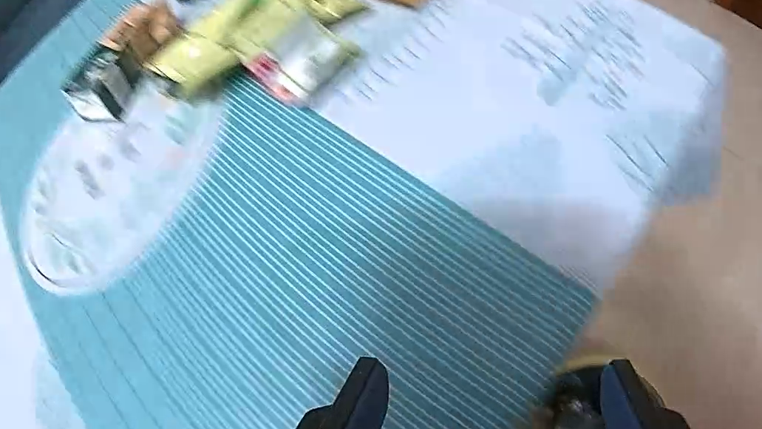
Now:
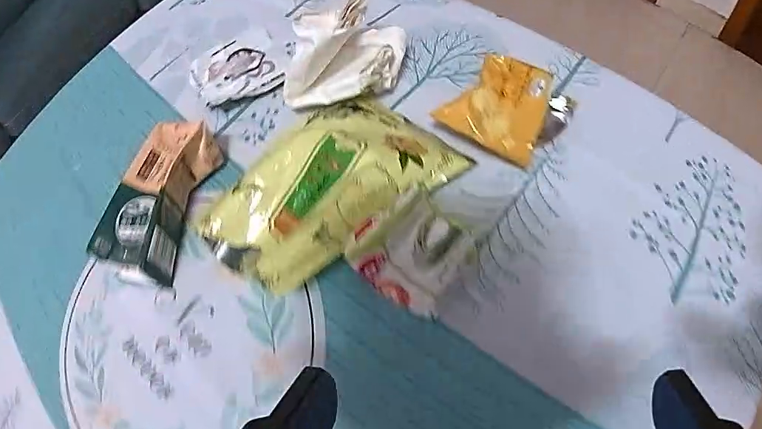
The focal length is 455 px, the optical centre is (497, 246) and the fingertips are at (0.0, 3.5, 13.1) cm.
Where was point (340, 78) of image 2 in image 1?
out of view
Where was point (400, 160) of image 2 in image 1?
[303, 0]
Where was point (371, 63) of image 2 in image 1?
out of view
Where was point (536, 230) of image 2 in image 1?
[416, 49]
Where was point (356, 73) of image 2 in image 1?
out of view
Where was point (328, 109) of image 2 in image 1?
out of view
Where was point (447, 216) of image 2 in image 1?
[338, 41]
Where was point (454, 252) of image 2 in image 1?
[334, 62]
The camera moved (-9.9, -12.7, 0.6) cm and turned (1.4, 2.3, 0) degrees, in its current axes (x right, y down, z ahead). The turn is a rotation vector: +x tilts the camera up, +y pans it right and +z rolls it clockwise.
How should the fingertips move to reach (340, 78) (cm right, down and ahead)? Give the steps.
Match in image 1: out of view, so can't triangulate
Depth ≈ 30.3 cm
Right of the camera ≈ -11.5 cm
Down from the camera ≈ -12.3 cm
From the fingertips = (right, down, depth) − fingertips = (-11.5, -12.3, 30.3) − (0.0, 3.5, 13.1) = (-11.5, -15.8, 17.2) cm
Between the fingers? no
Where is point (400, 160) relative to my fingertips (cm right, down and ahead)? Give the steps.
Match in image 1: (303, 0)
Lens distortion: too large to triangulate
Depth ≈ 28.3 cm
Right of the camera ≈ -6.2 cm
Down from the camera ≈ -5.5 cm
From the fingertips = (right, down, depth) − fingertips = (-6.2, -5.5, 28.3) − (0.0, 3.5, 13.1) = (-6.2, -9.0, 15.2) cm
Between the fingers? no
